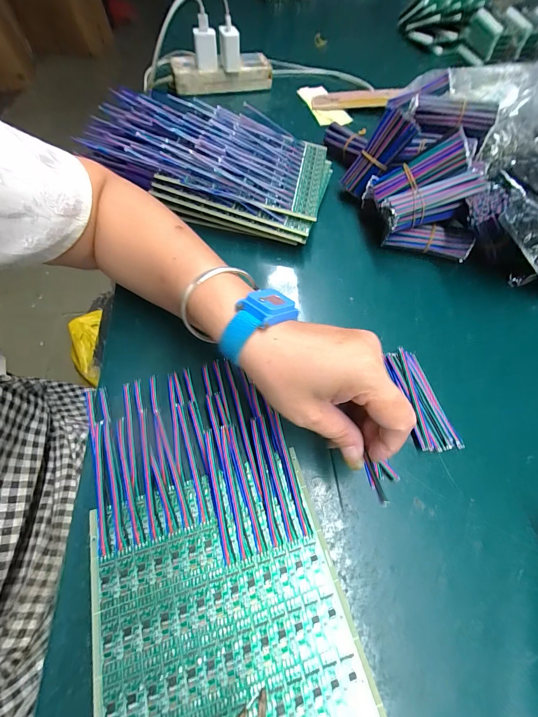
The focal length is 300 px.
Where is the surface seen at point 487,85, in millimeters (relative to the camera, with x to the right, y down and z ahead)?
(447, -559, 617)

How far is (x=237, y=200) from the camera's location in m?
0.358

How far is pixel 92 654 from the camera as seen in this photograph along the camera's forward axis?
191mm

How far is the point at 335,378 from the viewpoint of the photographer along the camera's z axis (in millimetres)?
174

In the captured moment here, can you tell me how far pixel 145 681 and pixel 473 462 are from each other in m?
0.288

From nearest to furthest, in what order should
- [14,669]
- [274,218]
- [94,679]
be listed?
1. [94,679]
2. [14,669]
3. [274,218]

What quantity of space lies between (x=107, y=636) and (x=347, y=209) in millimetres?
514

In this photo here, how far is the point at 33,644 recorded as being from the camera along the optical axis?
0.709 feet

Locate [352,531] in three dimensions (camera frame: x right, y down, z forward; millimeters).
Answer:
(65, 134, 233)

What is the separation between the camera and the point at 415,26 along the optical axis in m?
0.858

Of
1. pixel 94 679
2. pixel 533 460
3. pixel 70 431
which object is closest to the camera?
pixel 94 679

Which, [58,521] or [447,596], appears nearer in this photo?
[447,596]

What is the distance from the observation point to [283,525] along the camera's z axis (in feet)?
0.760

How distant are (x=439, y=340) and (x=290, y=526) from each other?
0.814ft

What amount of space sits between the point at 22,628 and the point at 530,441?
436 millimetres

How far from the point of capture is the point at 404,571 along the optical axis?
0.728 feet

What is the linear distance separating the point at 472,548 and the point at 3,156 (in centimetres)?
42.2

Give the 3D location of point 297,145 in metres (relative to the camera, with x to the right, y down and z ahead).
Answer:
(0.041, -0.310, 0.438)

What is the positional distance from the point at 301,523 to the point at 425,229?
0.364m

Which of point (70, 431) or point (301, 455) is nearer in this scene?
point (301, 455)

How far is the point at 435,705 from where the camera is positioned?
0.616 ft

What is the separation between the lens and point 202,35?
1.720ft

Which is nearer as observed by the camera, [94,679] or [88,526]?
[94,679]
